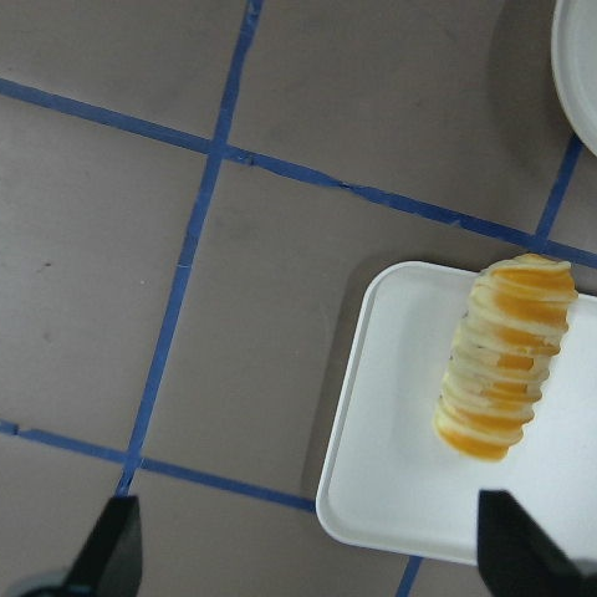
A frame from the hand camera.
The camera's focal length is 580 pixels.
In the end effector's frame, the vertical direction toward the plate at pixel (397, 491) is down.
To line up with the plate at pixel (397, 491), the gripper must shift right.
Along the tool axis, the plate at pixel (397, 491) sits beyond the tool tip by 11 inches.
